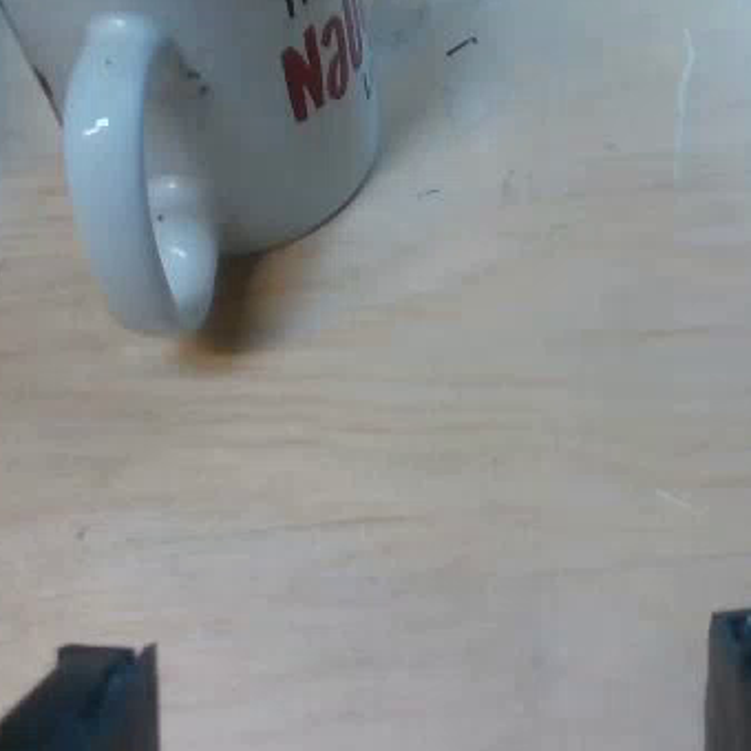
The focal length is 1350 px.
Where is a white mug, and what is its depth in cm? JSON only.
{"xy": [182, 3], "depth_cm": 27.8}
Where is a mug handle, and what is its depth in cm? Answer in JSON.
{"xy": [153, 261], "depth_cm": 28.3}
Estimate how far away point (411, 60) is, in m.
0.38
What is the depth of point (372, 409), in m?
0.32
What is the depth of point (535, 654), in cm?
28.9
